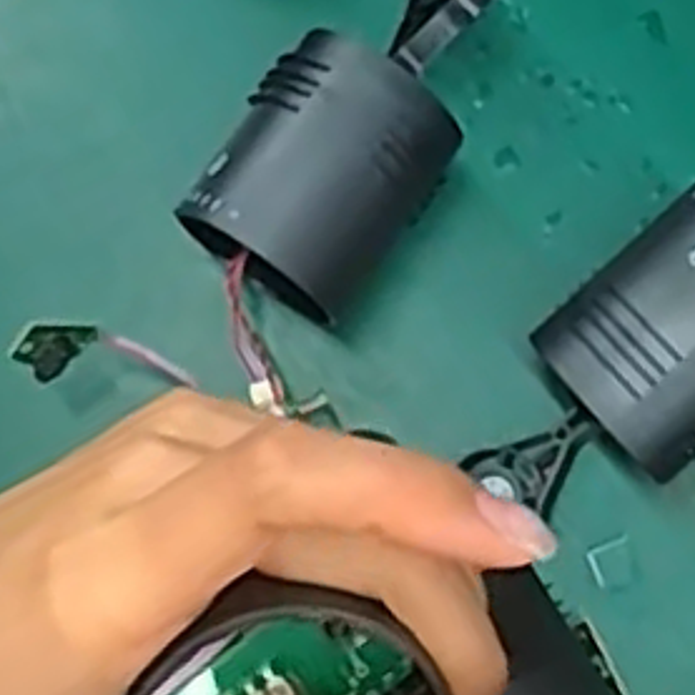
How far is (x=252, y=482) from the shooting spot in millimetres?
202

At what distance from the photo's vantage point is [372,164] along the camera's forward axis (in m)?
0.376

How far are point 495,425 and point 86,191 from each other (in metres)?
0.142

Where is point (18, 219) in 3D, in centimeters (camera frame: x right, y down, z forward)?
(-9.8, -3.9, 43.2)

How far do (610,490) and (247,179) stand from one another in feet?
0.445

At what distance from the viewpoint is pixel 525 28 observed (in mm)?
439

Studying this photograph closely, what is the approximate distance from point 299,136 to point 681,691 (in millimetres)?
185

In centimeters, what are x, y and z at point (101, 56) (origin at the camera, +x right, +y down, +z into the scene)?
(-7.6, -9.1, 44.4)

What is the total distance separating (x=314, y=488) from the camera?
0.200 meters

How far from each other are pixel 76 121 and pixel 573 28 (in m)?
0.157

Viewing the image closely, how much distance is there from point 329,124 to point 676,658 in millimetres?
176

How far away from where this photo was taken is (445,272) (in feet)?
1.391

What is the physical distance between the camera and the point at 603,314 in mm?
370

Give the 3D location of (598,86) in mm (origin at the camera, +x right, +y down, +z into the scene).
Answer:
(78, -81, 433)

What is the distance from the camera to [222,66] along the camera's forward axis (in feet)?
1.442

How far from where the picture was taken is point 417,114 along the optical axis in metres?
0.382

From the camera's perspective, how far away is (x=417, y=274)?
0.423 meters

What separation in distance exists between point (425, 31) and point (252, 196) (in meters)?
0.074
